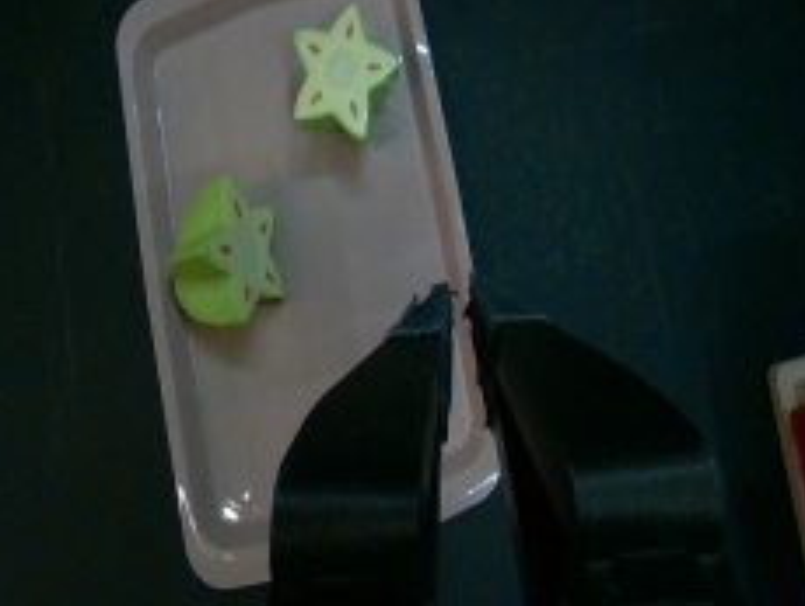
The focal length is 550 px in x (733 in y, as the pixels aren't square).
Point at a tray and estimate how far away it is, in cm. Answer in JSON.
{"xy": [211, 71], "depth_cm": 27.1}
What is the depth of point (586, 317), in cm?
26.3
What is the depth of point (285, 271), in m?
0.260
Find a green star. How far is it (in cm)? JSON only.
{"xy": [344, 71], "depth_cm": 24.2}
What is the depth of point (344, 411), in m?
0.086
